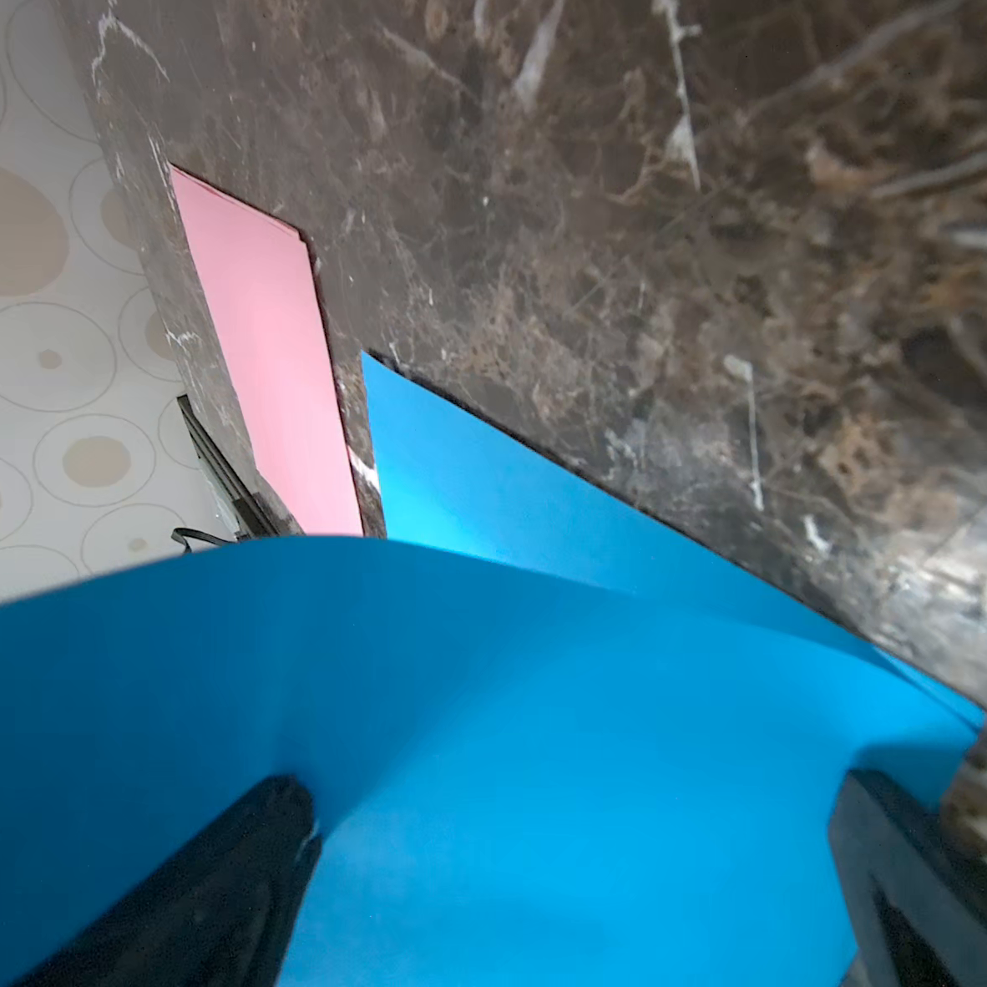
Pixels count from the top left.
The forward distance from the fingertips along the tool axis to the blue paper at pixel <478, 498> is 8.2 cm.
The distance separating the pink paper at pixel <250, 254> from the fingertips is 25.7 cm.
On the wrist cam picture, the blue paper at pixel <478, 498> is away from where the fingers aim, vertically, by 1.1 cm up.
